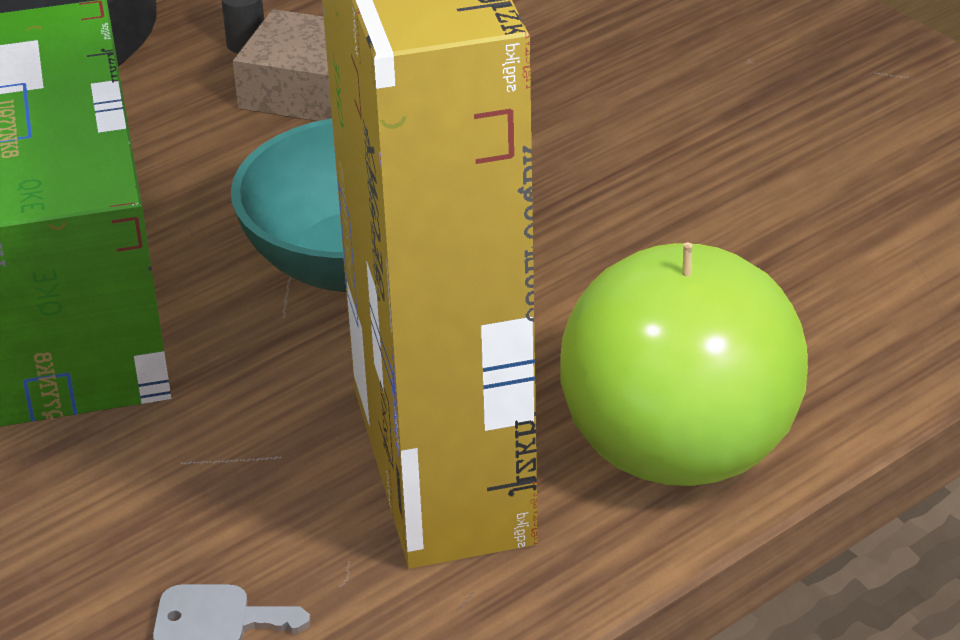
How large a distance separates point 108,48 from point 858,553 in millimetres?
1027

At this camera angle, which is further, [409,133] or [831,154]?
[831,154]

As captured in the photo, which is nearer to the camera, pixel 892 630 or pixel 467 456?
pixel 467 456

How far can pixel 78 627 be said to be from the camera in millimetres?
613

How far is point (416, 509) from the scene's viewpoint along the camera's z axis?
61.3 centimetres

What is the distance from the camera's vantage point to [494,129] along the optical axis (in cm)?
54.1

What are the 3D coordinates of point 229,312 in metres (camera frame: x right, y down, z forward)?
(-0.083, -0.002, 0.723)

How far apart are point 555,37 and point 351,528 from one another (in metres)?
0.281

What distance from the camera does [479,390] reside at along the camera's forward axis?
23.29 inches

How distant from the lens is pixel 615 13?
86.7cm

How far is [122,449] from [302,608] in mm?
93

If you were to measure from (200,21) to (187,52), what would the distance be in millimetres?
23

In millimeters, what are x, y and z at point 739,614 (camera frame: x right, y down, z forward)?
(76, 87, 645)

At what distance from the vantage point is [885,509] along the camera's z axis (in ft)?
2.203

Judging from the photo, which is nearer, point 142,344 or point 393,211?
point 393,211

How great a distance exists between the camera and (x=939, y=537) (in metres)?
1.631

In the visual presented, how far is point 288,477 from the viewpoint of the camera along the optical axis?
65.9 centimetres
